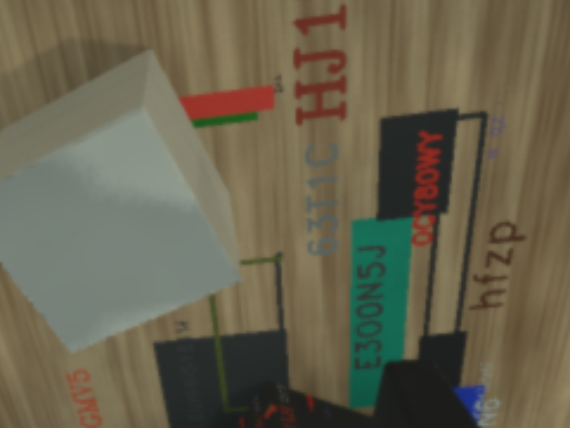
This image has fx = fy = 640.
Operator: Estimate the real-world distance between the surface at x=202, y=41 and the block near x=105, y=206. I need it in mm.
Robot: 69 mm
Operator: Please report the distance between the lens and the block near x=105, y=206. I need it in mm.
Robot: 162 mm
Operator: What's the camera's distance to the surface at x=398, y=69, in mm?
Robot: 218 mm
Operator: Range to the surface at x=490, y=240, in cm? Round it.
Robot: 25 cm
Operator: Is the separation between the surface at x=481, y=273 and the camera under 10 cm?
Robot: no
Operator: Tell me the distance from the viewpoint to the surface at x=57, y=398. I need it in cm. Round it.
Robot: 26 cm
